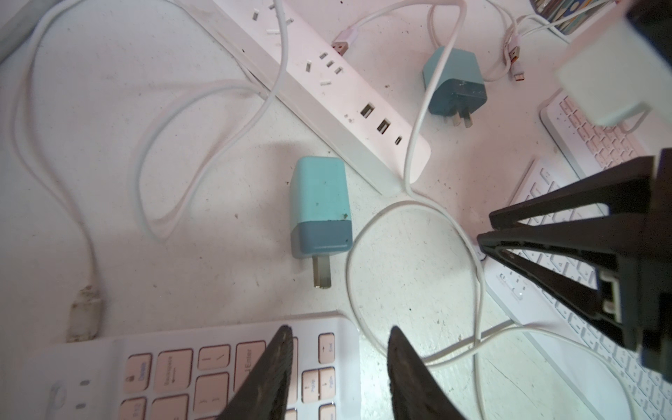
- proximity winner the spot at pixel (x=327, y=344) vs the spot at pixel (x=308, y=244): the spot at pixel (x=308, y=244)
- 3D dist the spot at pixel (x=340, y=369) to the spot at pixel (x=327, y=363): 0.8 centimeters
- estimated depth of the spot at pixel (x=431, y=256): 17.3 centimeters
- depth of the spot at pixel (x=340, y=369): 13.4 centimeters
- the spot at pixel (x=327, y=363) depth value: 13.2 centimeters
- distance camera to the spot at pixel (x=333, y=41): 18.6 centimeters
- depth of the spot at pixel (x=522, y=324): 17.9 centimeters
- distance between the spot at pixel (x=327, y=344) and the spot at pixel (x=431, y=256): 9.3 centimeters
